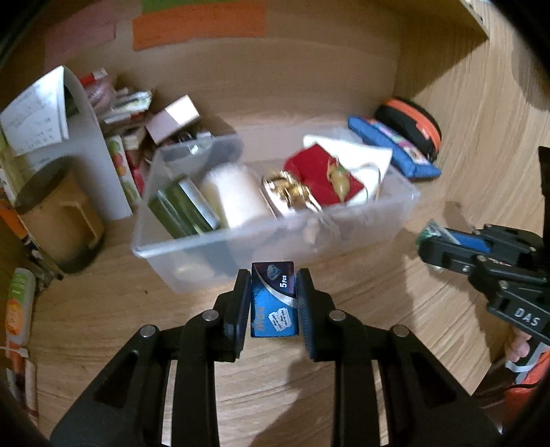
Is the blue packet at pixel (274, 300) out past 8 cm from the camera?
Yes
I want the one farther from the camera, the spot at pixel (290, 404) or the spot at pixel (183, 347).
The spot at pixel (290, 404)
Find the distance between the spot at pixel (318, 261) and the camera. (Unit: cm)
Approx. 21.4 cm
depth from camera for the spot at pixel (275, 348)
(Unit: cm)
Approx. 15.0 cm
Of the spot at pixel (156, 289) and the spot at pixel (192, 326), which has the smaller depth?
The spot at pixel (192, 326)
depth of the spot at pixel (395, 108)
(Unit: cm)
Approx. 33.1 cm
